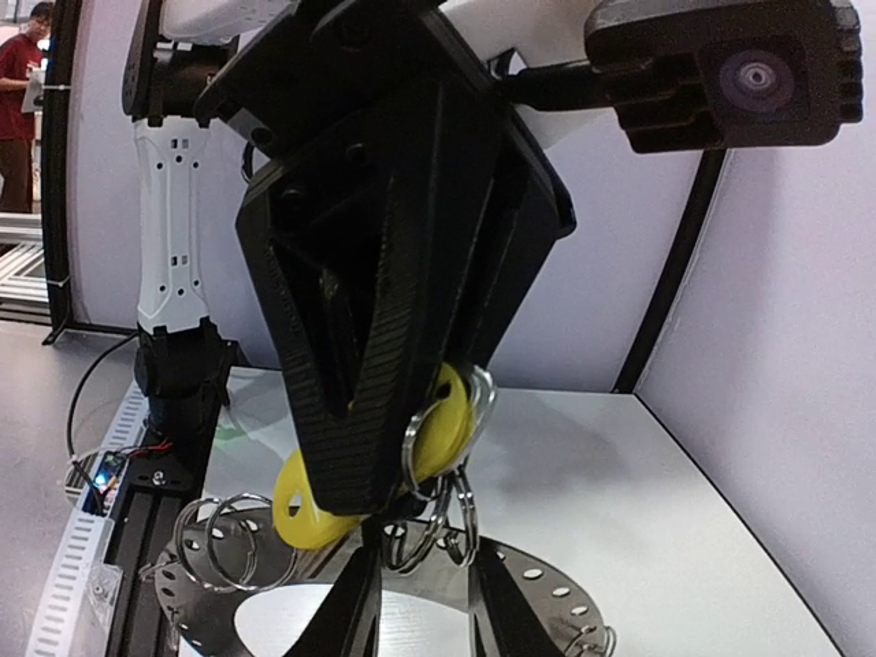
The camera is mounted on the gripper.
How far must the end effector travel sideways and vertically to aim directly at the yellow key at (445, 418)? Roughly is fine. -> 0.00 meters to the right, then 0.04 meters up
